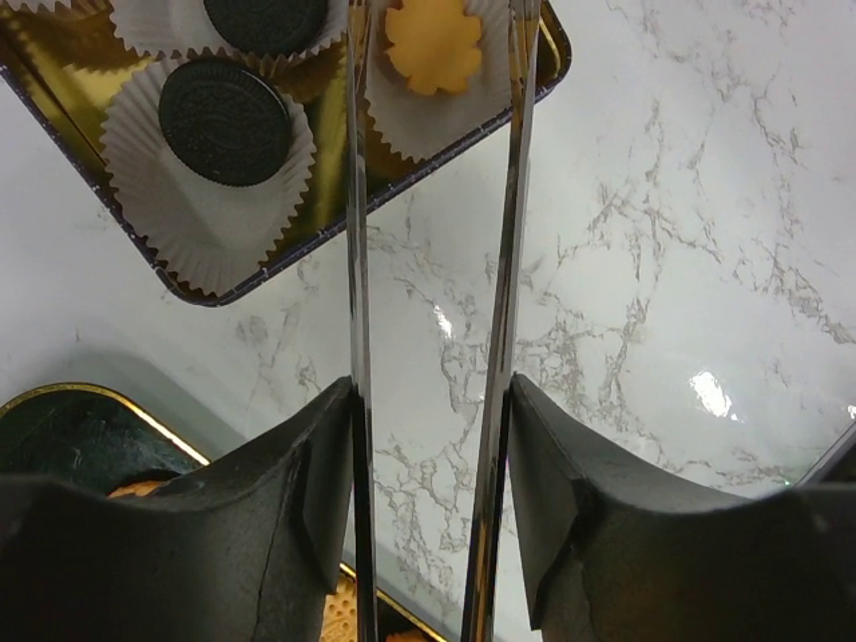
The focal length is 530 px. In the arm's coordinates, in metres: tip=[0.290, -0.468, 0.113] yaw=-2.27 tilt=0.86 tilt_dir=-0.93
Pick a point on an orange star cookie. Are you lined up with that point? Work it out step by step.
Orange star cookie: pixel (432, 44)
Spot straight below the gripper: (379, 353)
Offset right in the picture ≈ 0.018 m
Offset up in the picture ≈ 0.128 m
Picture right, in the arm's axes = (cos(yaw), sin(yaw)) = (cos(-2.27), sin(-2.27)) = (-0.644, -0.765)
Picture up, in the arm's axes = (-sin(yaw), cos(yaw)) = (0.765, -0.644)
Move = offset right · picture right + offset up · picture up = 0.018 · (-0.644, -0.765) + 0.128 · (0.765, -0.644) = (0.086, -0.096) m
Goal = tip + move = (0.290, -0.468) + (0.086, -0.096) = (0.376, -0.564) m
Distance to move = √(0.086² + (-0.096)²) = 0.129 m
Lined up (within 0.02 m)? 0.129 ≥ 0.02, so no
